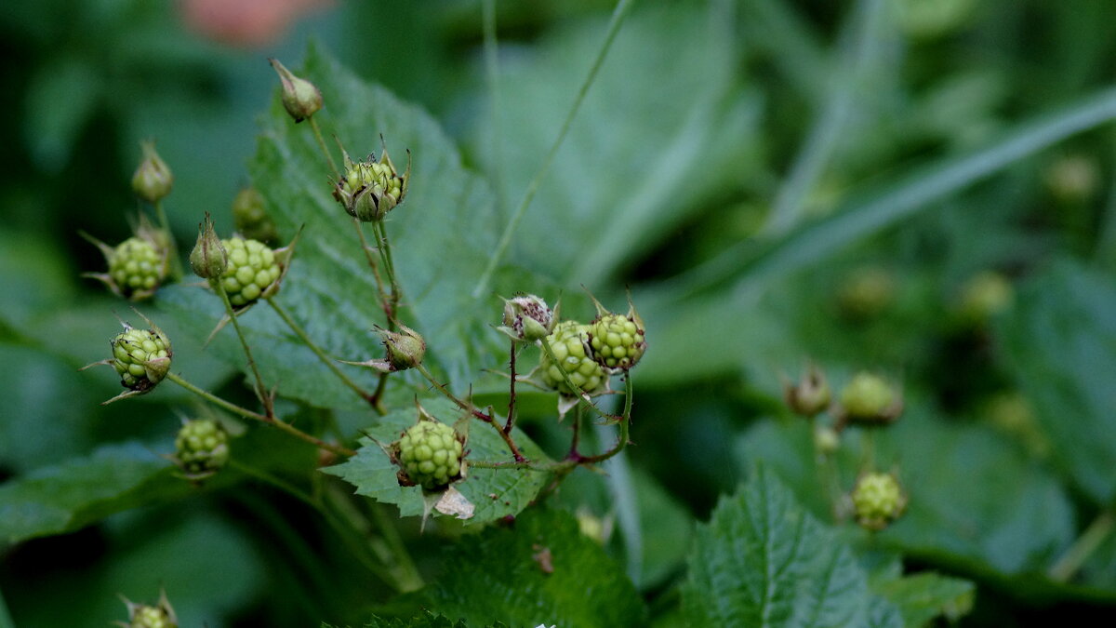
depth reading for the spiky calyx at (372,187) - 21.6 cm.
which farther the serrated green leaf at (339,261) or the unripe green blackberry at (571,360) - The serrated green leaf.
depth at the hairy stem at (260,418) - 22.5 cm.
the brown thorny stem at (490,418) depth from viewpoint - 22.1 cm.
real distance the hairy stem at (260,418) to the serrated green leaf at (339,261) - 4.8 cm.
